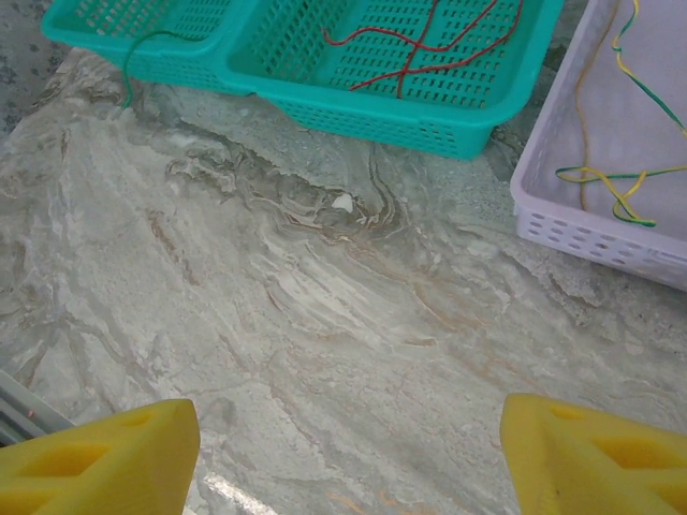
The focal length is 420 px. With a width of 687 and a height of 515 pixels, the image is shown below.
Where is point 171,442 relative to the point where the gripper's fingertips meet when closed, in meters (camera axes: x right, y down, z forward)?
(-0.036, 0.001, -0.011)

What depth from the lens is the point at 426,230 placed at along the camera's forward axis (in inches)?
14.38

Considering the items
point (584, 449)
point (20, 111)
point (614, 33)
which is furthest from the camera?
point (20, 111)

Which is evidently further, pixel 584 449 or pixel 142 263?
pixel 142 263

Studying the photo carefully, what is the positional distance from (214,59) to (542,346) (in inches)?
13.99

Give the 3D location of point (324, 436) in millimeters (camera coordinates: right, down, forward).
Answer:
(-16, 140, 327)

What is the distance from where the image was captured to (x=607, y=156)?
0.340 m

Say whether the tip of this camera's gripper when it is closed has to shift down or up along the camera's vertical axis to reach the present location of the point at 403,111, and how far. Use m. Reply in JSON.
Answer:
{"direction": "up", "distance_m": 0.136}

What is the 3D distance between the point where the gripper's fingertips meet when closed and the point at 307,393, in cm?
26.3

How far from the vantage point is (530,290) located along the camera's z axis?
32.4 centimetres

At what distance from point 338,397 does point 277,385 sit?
0.055 metres

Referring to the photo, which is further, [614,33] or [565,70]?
[614,33]

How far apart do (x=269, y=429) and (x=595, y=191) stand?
1.068 feet

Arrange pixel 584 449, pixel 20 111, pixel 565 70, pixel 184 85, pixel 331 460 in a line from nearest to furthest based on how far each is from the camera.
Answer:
pixel 584 449
pixel 565 70
pixel 331 460
pixel 184 85
pixel 20 111

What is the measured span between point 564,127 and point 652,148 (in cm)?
6.8

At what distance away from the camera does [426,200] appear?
1.231ft

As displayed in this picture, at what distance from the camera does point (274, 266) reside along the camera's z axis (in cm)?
39.4

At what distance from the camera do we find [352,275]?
0.369 m

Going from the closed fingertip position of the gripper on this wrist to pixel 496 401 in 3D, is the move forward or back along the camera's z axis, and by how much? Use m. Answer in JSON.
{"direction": "forward", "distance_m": 0.210}

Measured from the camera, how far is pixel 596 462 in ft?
0.205

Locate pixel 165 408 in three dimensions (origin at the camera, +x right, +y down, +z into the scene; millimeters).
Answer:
(-36, 30, 84)

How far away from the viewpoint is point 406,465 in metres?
0.304

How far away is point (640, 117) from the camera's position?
0.345m

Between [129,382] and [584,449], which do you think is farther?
[129,382]

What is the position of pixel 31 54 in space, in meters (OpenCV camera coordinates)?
(-0.475, -0.309, 0.629)

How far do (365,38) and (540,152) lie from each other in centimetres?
25.4

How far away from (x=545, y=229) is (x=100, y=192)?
48.0cm
